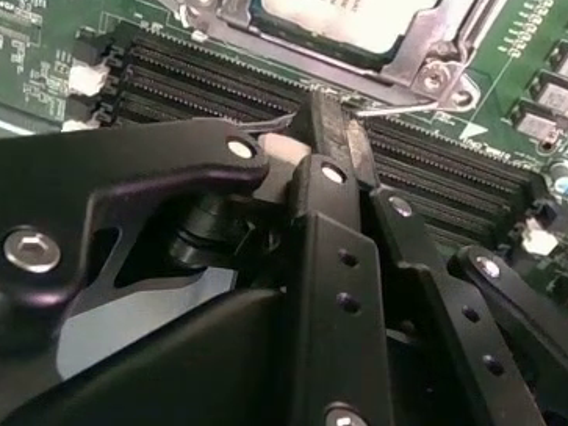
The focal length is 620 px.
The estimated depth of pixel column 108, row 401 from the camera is 66 millimeters.
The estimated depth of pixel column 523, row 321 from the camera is 112 millimeters.
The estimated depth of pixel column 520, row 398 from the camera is 85 millimeters.
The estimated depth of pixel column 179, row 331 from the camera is 80 millimeters.
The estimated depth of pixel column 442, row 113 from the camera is 191 millimeters.
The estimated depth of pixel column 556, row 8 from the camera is 165 millimeters.
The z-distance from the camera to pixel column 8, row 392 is 69 millimeters.
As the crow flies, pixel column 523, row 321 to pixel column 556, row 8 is 97 millimeters.
